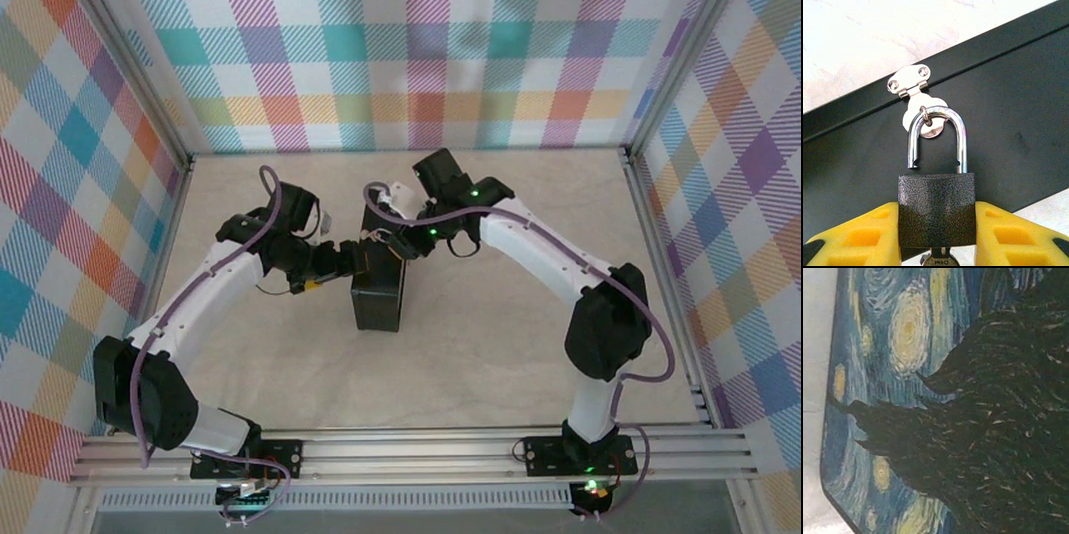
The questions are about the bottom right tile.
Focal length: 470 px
Between the surface at (902, 499) and the tin box at (1014, 420), what's closest to the camera?
the tin box at (1014, 420)

Between the surface at (842, 511) and the surface at (1044, 361), what's closest to the camera?
the surface at (1044, 361)

Between the surface at (1026, 299) and the surface at (963, 374), what's closest to the camera?
the surface at (1026, 299)

Between the surface at (810, 427) and the surface at (958, 293), what's closest to the camera?
the surface at (958, 293)

